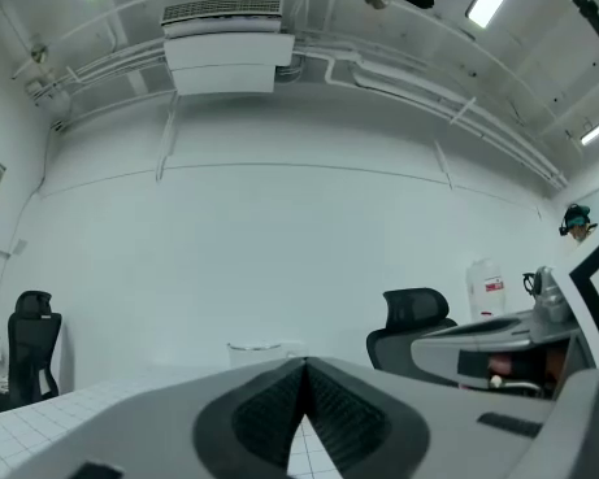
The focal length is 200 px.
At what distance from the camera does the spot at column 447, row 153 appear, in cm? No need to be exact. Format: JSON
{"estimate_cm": 169}
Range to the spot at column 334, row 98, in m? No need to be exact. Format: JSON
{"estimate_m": 1.63}
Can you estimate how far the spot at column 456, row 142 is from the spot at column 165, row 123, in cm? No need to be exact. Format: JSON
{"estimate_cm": 290}
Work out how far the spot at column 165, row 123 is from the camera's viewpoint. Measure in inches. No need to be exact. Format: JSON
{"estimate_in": 50}
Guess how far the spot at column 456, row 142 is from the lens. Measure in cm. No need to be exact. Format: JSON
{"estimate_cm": 183}
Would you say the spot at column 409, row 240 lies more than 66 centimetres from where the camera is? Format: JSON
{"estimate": true}
